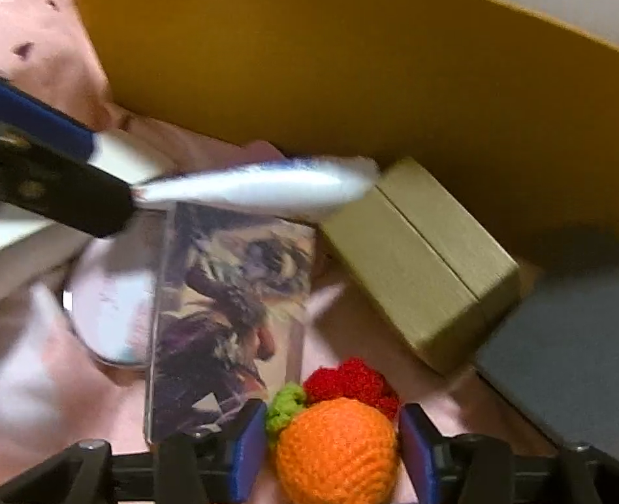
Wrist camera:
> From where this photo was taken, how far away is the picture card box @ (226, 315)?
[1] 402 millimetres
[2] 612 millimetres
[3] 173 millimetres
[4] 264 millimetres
3
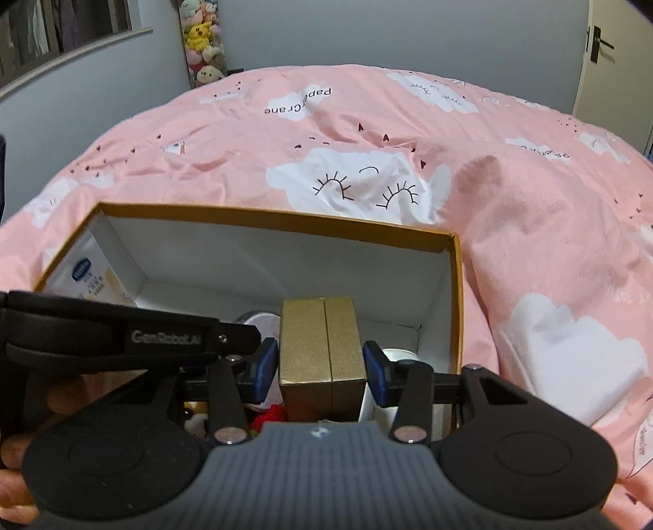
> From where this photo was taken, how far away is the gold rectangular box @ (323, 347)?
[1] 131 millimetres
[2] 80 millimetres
1
